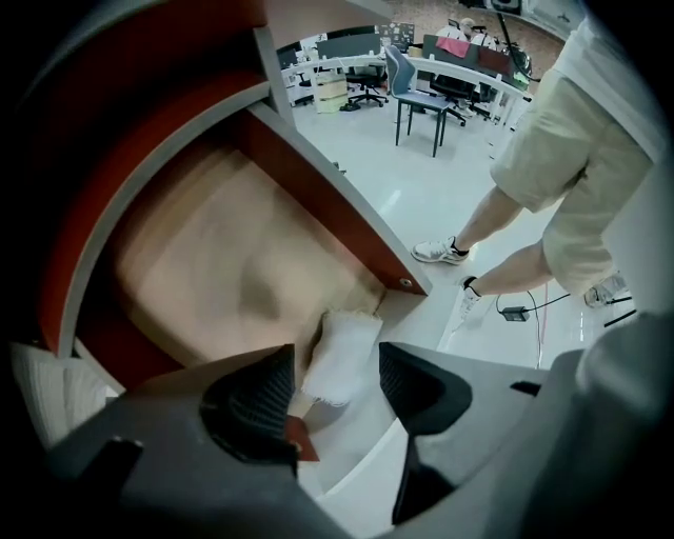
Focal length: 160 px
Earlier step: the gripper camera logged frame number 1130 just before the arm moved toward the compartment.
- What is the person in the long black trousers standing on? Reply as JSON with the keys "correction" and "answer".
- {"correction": "The person is wearing light beige shorts, not long black trousers.", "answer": "a pale, shiny floor"}
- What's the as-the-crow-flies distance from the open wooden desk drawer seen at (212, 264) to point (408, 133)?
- 194.5 centimeters
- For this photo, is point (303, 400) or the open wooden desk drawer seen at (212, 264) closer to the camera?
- the open wooden desk drawer seen at (212, 264)
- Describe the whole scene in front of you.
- Your two dark-tipped gripper fingers are on either side of a white, cloth-like item at the edge of an open wooden compartment with reddish-brown sides. To the right, someone in beige shorts and white sneakers stands on a pale, shiny floor. Behind them is an office area with desks, chairs and dividers.
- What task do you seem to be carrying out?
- Handling a white cloth at a wooden compartment
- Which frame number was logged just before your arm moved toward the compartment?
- Frame number 1130 was logged just before the arm moved.
